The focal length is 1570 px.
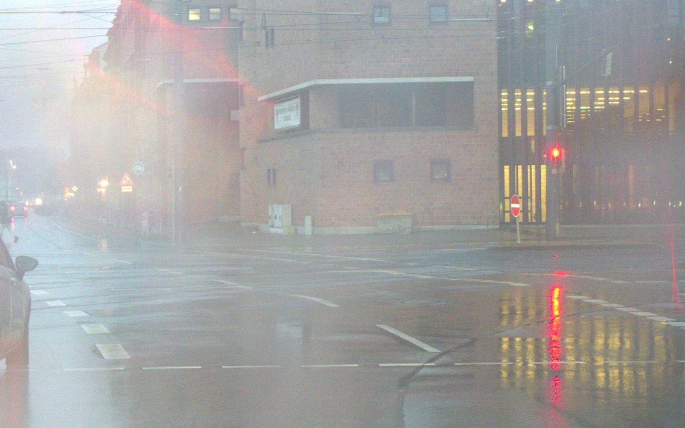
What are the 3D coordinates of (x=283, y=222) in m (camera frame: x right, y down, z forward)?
(-2.75, 0.41, 73.74)

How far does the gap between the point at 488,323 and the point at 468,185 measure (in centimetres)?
584

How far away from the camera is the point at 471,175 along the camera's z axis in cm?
6654

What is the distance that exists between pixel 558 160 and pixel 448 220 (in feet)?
29.5

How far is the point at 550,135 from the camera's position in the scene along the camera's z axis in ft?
217

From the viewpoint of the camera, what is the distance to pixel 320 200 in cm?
6884

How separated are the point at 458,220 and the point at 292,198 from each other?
10274mm

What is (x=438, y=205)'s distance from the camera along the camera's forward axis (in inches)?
2623

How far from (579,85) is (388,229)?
12.2 m

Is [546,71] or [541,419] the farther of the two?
[546,71]

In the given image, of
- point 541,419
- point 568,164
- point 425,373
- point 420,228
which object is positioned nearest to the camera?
point 541,419

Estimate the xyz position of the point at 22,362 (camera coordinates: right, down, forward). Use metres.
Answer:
(-2.21, 1.02, 10.86)

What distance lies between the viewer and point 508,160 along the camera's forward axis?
6638cm

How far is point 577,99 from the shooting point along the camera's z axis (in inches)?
2289

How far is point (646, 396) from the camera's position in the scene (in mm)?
42510

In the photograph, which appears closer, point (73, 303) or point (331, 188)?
point (73, 303)

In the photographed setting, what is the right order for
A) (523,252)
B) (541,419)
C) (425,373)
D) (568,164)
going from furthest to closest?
(568,164), (523,252), (425,373), (541,419)

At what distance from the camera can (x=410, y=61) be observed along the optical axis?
66575 mm

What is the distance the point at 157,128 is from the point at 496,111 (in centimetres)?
2027

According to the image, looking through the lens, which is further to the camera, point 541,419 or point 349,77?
point 349,77

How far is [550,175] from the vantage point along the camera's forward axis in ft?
216

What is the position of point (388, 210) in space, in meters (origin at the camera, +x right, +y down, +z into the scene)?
(1.95, -0.16, 66.74)

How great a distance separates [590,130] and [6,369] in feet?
184
